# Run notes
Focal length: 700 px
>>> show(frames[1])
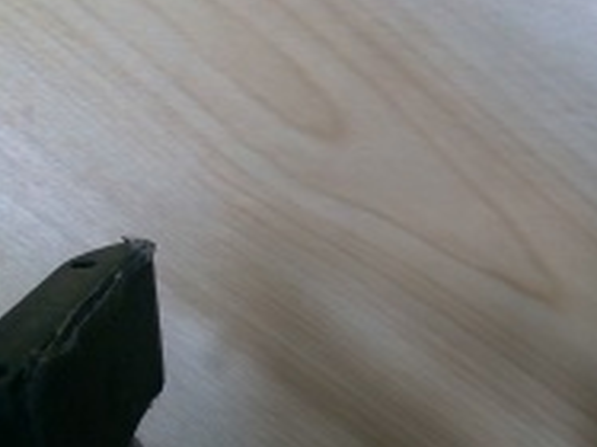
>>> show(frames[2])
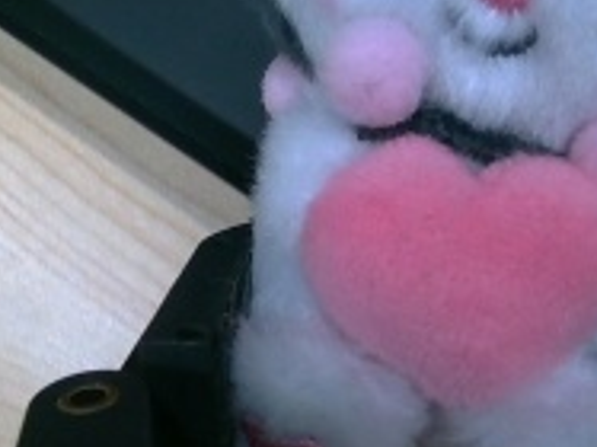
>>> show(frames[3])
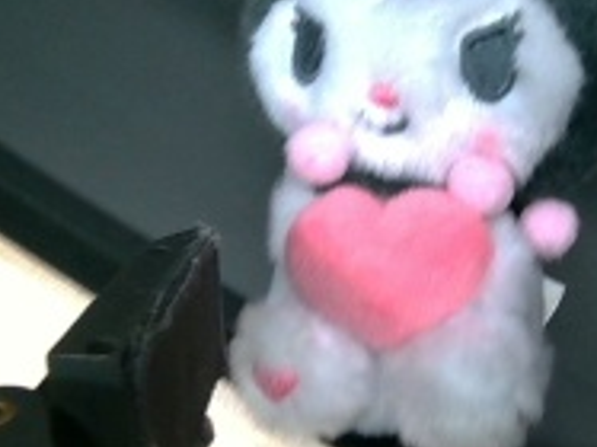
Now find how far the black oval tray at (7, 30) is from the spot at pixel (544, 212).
Around 5.4 inches, point to point.
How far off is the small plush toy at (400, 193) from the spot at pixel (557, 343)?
Around 2.4 inches, point to point.
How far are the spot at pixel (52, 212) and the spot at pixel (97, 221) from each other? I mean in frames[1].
Around 0.3 inches.
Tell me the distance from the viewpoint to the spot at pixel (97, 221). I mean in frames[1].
About 5.0 inches from the camera.
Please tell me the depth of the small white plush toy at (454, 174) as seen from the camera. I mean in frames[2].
2.5 inches from the camera.
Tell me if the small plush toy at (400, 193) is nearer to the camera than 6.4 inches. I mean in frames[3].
Yes
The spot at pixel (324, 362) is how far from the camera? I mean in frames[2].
2.7 inches, roughly.
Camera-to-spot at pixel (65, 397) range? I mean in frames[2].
I'd say 2.8 inches.
